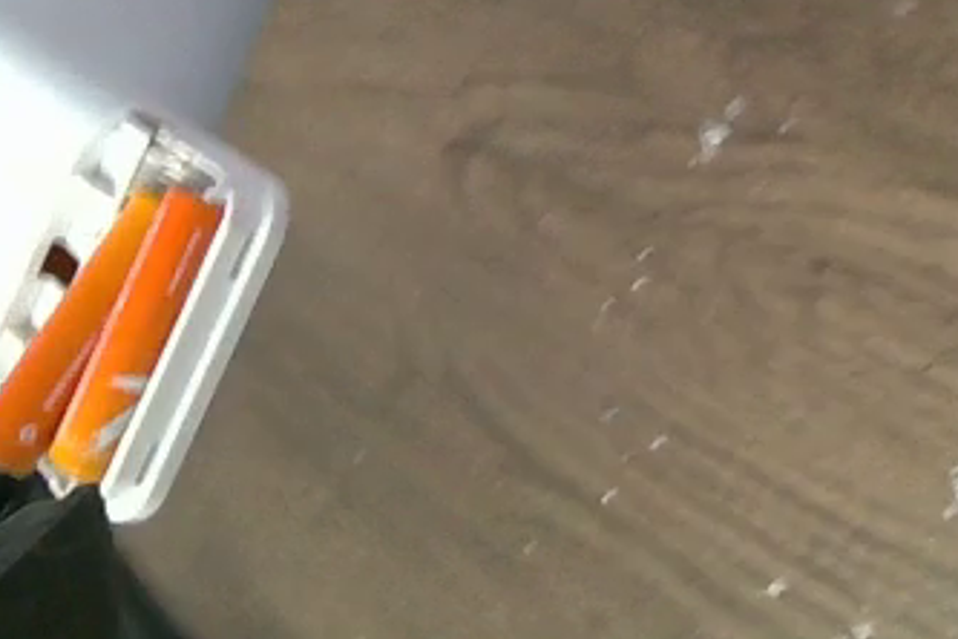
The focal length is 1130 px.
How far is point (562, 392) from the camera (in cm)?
45.0
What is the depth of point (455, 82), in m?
0.541
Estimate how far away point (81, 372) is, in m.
0.162
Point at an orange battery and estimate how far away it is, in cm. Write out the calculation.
Position in the image: (156, 292)
Endpoints: (70, 477), (199, 198)
Apparent size = sqrt((199 - 70)^2 + (477 - 198)^2) = 307 px
Physical size ≈ 4.2 cm
Depth = focal length * physical size / apparent size = 1130 * 4.2 / 307 = 15.5 cm
